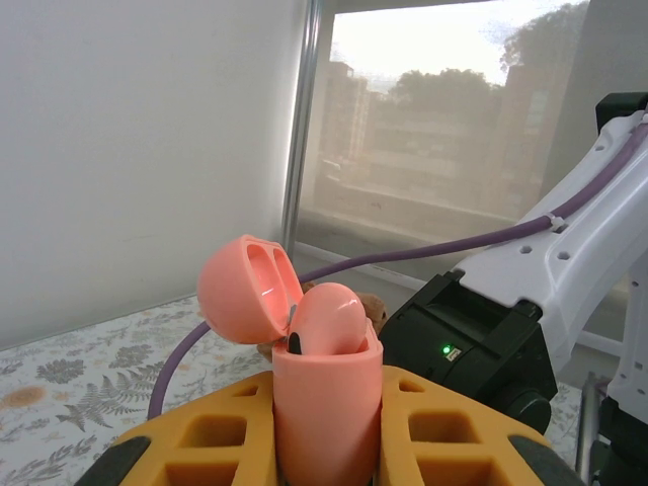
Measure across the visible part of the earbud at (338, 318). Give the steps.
True size ~ 1.5 cm
Edge pixels: (292, 318), (367, 318)
Size in the image = 367 - 292 = 75 px
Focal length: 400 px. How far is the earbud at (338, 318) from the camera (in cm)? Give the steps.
Depth = focal length * true size / size in the image = 400 * 1.5 / 75 = 8.0 cm
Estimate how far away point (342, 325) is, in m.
0.075
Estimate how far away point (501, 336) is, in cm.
18.6
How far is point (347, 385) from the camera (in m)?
0.068
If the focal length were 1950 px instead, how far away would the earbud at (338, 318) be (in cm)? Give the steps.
Depth = focal length * true size / size in the image = 1950 * 1.5 / 75 = 39.0 cm
